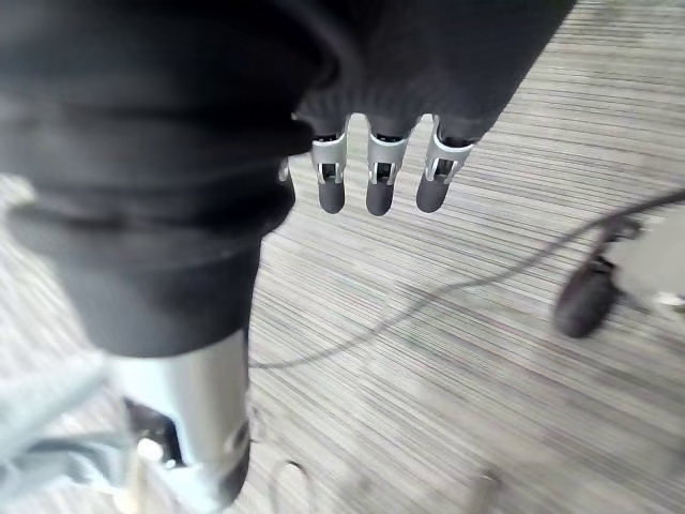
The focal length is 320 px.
The z-distance from the camera to the surface at (x=438, y=159) is 138 mm.
The 3D distance between the surface at (x=561, y=488) and the surface at (x=361, y=301) comes to 433 mm.
Between the surface at (x=603, y=331) and the surface at (x=361, y=301), the more distant from the lens is the surface at (x=361, y=301).
Checking the surface at (x=561, y=488) against the surface at (x=277, y=440), the one with less depth is the surface at (x=561, y=488).
The surface at (x=508, y=119) lies at a distance from the surface at (x=277, y=440) of about 819 mm.
From the lens, the surface at (x=650, y=28) is about 453 mm away.
